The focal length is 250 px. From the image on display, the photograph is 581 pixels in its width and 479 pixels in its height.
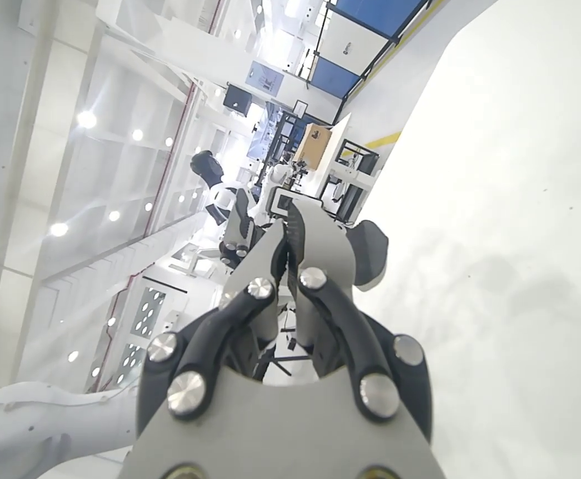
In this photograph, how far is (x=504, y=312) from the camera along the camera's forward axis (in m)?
0.189

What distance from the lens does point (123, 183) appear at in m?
4.197

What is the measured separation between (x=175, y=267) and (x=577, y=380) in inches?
221.16

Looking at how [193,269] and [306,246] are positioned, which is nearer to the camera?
[306,246]

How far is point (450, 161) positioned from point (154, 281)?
5.555 meters

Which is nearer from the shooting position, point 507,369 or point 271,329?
point 271,329

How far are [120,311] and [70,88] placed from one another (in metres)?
3.888

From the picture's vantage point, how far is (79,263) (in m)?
4.060

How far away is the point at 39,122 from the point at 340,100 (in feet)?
15.120

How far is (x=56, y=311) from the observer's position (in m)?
3.795

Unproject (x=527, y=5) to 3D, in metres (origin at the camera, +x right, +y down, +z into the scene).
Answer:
(0.289, -0.286, 0.256)

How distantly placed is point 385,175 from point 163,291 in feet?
17.650

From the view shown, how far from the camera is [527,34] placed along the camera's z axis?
9.56 inches

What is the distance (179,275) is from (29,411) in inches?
197.69

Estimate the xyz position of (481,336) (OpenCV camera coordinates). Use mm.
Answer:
(159, 79, 202)

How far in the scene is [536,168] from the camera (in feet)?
0.636

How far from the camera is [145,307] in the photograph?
5.071 meters

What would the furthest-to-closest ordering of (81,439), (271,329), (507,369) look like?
(81,439), (507,369), (271,329)

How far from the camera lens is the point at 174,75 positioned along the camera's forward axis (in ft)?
13.436

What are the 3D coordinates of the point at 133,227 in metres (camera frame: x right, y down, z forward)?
(-2.935, -0.256, 4.841)

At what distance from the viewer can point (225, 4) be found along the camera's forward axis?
369.0 centimetres

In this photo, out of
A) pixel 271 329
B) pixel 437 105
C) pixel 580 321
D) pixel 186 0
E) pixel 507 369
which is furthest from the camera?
pixel 186 0

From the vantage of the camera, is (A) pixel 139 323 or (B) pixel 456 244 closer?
(B) pixel 456 244
